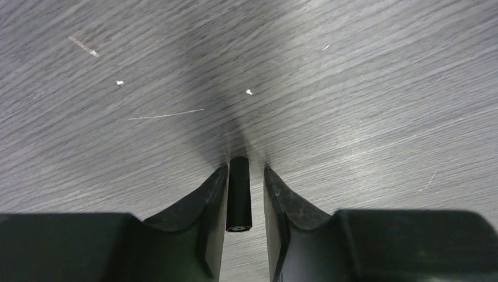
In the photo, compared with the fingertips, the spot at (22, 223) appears lower.
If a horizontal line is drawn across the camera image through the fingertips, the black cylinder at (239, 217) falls below it.
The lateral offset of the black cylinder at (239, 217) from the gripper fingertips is 0.002 meters to the left.
